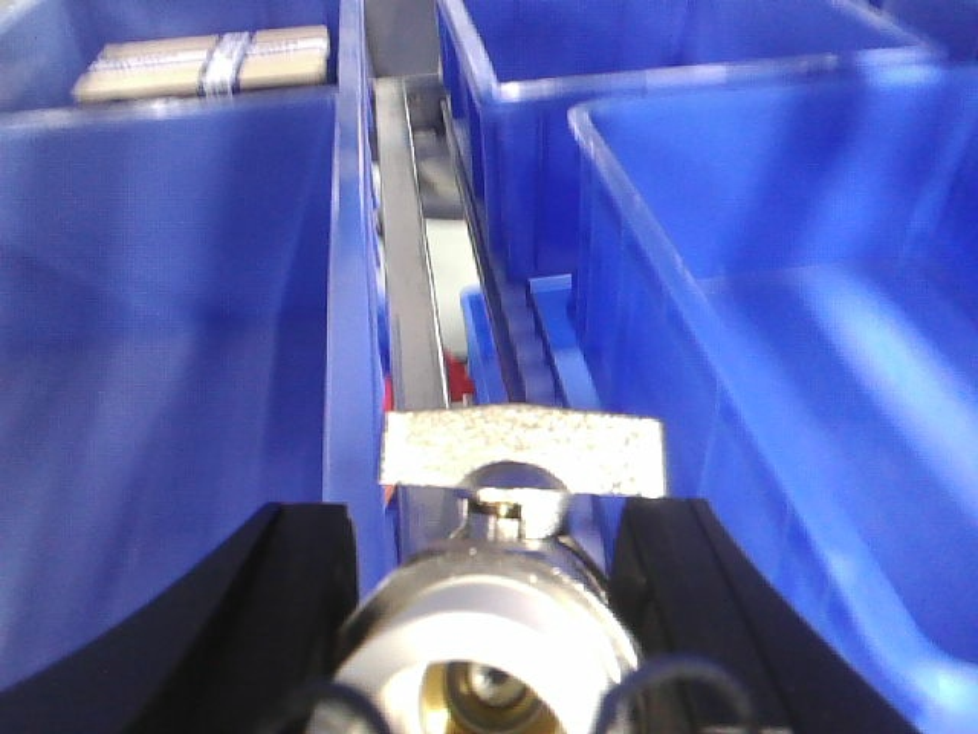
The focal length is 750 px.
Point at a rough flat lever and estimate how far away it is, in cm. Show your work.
Position in the image: (523, 453)
Opposite edges: (383, 441), (664, 454)
Apparent size = √((664 − 383)² + (454 − 441)²) = 281 px
True size ≈ 4.8 cm
Distance from the camera = focal length × true size ÷ apparent size = 750 × 4.8 ÷ 281 = 12.8 cm
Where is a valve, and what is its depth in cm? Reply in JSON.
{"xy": [486, 644], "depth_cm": 9.1}
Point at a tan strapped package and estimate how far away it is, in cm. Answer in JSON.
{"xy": [207, 63], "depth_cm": 78.1}
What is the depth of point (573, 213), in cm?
57.7
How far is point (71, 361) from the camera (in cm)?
54.4
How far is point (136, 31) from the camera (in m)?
0.825
